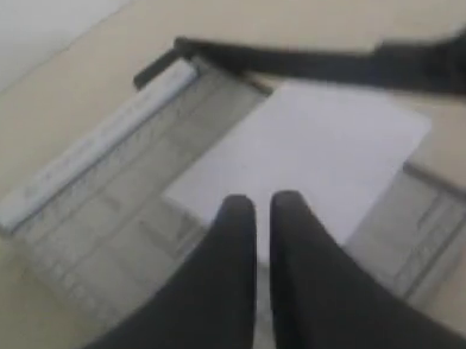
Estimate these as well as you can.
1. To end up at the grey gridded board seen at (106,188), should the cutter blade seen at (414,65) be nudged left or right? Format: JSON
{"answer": "left"}
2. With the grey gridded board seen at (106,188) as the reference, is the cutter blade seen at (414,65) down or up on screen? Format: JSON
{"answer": "up"}
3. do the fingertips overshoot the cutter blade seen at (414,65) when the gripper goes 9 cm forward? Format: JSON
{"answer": false}
